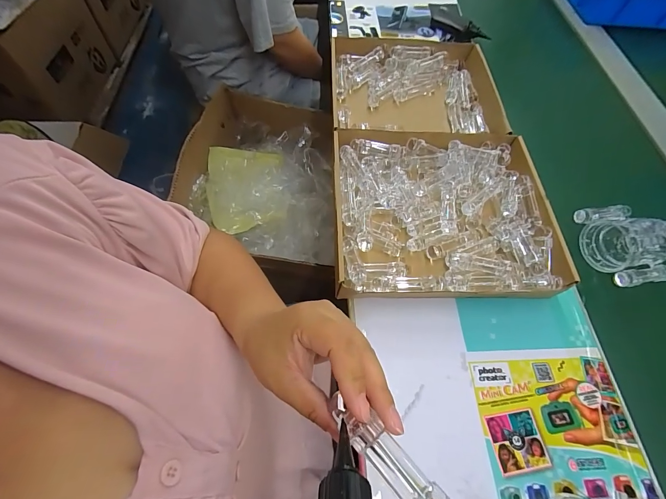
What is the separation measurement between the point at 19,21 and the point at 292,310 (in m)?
1.768

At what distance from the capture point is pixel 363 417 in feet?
0.589

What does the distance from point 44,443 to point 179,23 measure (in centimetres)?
89.1

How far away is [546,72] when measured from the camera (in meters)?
1.075

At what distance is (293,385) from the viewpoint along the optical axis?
21.2 centimetres

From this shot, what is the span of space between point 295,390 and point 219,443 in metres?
0.100

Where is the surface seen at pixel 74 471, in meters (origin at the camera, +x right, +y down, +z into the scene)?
(-0.151, 0.130, 0.190)

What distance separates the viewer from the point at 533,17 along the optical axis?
3.396 feet

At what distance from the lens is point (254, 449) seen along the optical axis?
1.004 feet

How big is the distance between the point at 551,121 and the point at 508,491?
3.815 feet

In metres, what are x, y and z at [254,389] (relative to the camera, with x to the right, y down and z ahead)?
(-0.076, 0.135, 0.313)

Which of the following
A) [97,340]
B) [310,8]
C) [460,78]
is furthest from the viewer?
[310,8]

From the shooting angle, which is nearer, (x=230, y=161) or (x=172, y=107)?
(x=230, y=161)

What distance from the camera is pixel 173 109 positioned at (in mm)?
1731

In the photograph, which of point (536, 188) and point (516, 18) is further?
point (516, 18)

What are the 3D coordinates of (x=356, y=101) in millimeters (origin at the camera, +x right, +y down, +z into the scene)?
(46, -293, 643)

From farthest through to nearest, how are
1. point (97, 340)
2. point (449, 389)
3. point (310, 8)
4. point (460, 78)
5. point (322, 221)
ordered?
point (310, 8) → point (322, 221) → point (460, 78) → point (449, 389) → point (97, 340)

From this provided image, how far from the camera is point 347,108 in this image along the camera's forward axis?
0.613 metres

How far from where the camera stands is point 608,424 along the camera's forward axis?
15.44 inches

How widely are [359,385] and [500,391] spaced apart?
1.019 feet

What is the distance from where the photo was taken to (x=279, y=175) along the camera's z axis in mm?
856

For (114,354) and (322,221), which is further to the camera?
(322,221)

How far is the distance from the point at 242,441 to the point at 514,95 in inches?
54.42
